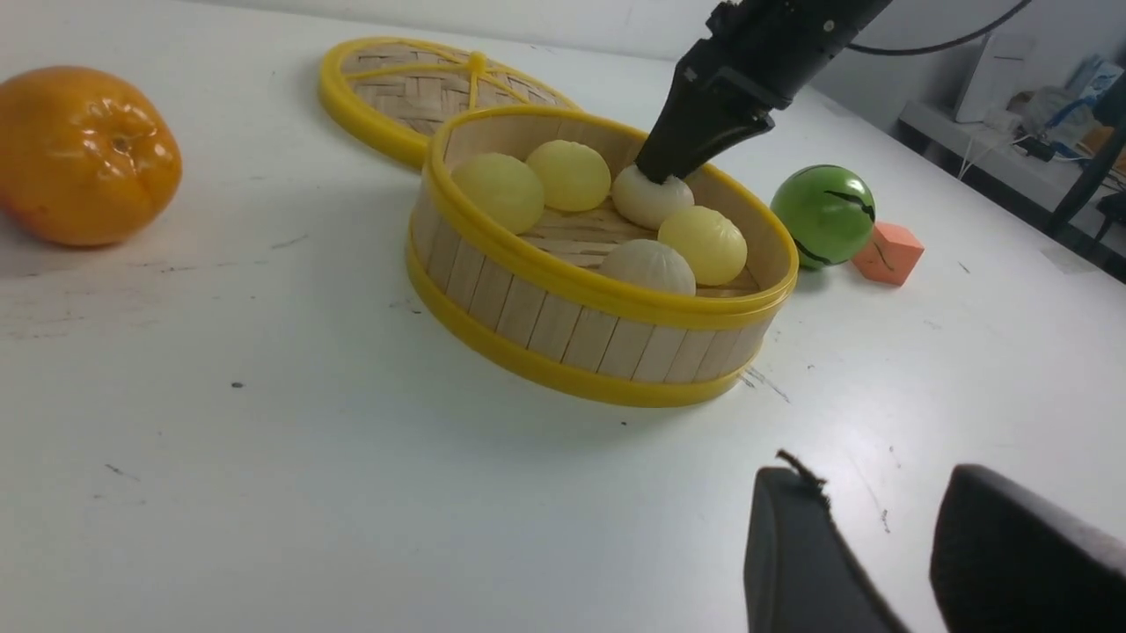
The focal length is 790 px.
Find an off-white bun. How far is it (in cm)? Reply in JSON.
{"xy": [647, 200], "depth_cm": 49.2}
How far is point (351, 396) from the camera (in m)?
0.352
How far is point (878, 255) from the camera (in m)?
0.625
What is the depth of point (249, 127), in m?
0.522
